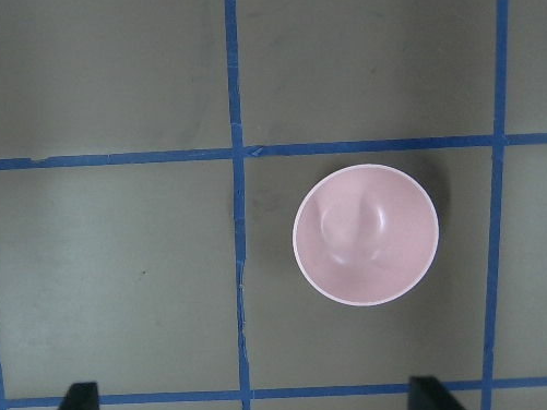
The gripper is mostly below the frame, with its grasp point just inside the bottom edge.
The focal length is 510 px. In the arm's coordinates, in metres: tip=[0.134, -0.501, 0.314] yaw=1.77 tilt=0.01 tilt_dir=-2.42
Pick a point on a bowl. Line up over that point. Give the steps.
Bowl: at (366, 236)
Where the gripper would land: (231, 239)
Error right in the picture ≈ 0.124 m
Error up in the picture ≈ 0.002 m
Picture right, in the arm's axes = (cos(yaw), sin(yaw)) = (cos(1.77), sin(1.77)) = (-0.198, 0.980)
Picture up, in the arm's axes = (-sin(yaw), cos(yaw)) = (-0.980, -0.198)
Move = error right · picture right + error up · picture up = 0.124 · (-0.198, 0.980) + 0.002 · (-0.980, -0.198) = (-0.027, 0.121) m
Goal = tip + move = (0.134, -0.501) + (-0.027, 0.121) = (0.107, -0.380) m
Length of the move = √((-0.027)² + 0.121²) = 0.124 m
Lined up before the move (within 0.02 m)? 0.124 ≥ 0.02, so no
